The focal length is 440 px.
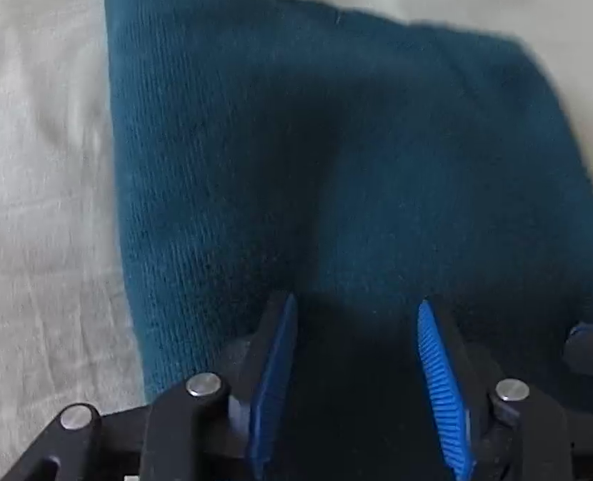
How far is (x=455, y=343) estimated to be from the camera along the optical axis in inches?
3.62

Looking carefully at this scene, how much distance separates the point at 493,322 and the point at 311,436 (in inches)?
2.96

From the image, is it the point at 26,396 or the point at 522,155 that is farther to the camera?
the point at 522,155

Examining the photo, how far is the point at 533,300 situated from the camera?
151 mm

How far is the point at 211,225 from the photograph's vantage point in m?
0.124

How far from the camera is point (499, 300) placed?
0.145m

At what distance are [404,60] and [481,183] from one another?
0.073 meters

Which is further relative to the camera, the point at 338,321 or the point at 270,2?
the point at 270,2

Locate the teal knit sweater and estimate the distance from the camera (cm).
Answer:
(339, 155), 15.0 cm

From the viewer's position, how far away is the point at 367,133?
0.157m

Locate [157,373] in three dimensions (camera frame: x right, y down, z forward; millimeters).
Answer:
(-38, 36, 110)

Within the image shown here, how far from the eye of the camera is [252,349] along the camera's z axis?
90mm

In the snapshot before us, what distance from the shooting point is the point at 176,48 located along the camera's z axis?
0.147m

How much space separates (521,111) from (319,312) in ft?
0.546

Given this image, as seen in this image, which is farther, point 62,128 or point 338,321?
point 62,128

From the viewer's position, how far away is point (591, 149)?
0.271m

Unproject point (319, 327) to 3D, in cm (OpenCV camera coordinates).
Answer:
(0.6, 2.5, 12.2)
